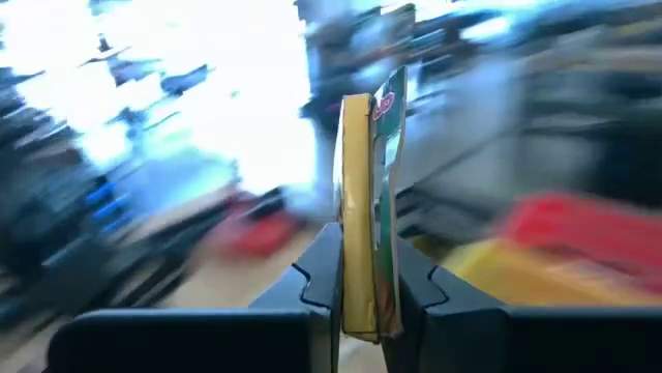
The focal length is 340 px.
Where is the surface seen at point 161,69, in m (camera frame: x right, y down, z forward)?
(-1.313, -0.901, 2.627)

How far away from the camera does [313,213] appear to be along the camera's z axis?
69.5cm

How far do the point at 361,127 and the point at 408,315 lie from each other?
56mm

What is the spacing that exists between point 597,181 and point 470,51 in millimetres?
1163

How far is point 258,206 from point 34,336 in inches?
14.97

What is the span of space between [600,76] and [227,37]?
2654 millimetres

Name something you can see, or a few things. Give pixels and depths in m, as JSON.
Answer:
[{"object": "yellow-and-green crayon box", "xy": [369, 207], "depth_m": 0.093}]

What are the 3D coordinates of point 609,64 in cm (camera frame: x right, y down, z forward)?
(161.6, -68.8, 191.1)

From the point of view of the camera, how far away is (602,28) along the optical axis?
1908 millimetres

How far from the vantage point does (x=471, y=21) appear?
2.291 m

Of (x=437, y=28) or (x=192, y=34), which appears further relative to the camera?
(x=192, y=34)

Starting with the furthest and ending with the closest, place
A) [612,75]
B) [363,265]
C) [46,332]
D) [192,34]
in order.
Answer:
[192,34] > [612,75] > [46,332] > [363,265]

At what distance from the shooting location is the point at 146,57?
2.562 metres

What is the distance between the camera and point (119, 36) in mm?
2480

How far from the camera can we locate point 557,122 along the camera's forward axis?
210.2 cm

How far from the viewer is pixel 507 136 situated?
226.7cm

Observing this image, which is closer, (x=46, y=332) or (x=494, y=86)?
(x=46, y=332)

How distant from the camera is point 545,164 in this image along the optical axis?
2.175m
